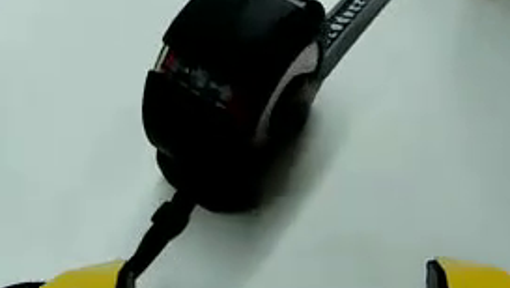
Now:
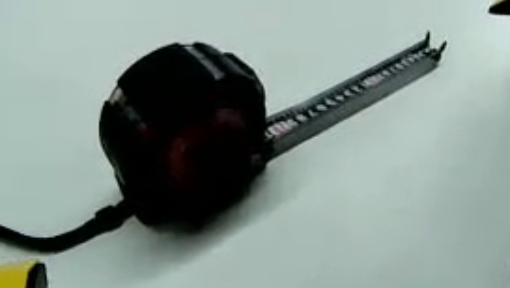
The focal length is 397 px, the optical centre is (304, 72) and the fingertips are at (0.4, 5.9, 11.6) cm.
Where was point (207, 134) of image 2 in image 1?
[289, 79]
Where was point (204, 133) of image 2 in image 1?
[285, 83]
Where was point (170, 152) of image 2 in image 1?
[262, 113]
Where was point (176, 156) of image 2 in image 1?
[266, 115]
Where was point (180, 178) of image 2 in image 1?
[263, 140]
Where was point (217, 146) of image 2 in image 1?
[292, 95]
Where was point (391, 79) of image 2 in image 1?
out of view
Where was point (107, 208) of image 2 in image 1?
[163, 207]
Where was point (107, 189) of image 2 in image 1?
[150, 185]
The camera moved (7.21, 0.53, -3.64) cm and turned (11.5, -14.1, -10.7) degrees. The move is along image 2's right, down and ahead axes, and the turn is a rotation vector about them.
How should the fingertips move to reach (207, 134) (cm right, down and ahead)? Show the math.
In image 1: (289, 79)
Lens distortion: small
With the camera's turn undone = (289, 79) rotated by (-11.5, 14.1, 10.7) degrees = (380, 167)
Shift in x = 380 − 207 = 173 px
Pixels from centre = 380 − 304 = 76 px
Depth = (focal length × move right − pixels from centre × move ahead) ÷ shift = (397 × 7.21 − 76 × (-3.64)) ÷ 173 = (2862.37 − (-276.64)) ÷ 173 = 3139.01 ÷ 173 = 18.1 cm
Right of the camera ≈ -4.6 cm
Down from the camera ≈ 2.9 cm
From the fingertips = (right, down, depth) − fingertips = (-4.6, 2.9, 18.1) − (0.4, 5.9, 11.6) = (-5.0, -3.0, 6.5) cm
Between the fingers? no
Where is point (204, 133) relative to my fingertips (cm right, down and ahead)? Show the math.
In image 1: (285, 83)
Lens distortion: small
With the camera's turn undone = (285, 83) rotated by (-11.5, 14.1, 10.7) degrees = (375, 171)
Shift in x = 375 − 204 = 171 px
Pixels from centre = 375 − 304 = 71 px
Depth = (focal length × move right − pixels from centre × move ahead) ÷ shift = (397 × 7.21 − 71 × (-3.64)) ÷ 171 = (2862.37 − (-258.44)) ÷ 171 = 3120.81 ÷ 171 = 18.3 cm
Right of the camera ≈ -4.7 cm
Down from the camera ≈ 2.9 cm
From the fingertips = (right, down, depth) − fingertips = (-4.7, 2.9, 18.3) − (0.4, 5.9, 11.6) = (-5.1, -3.0, 6.7) cm
Between the fingers? no
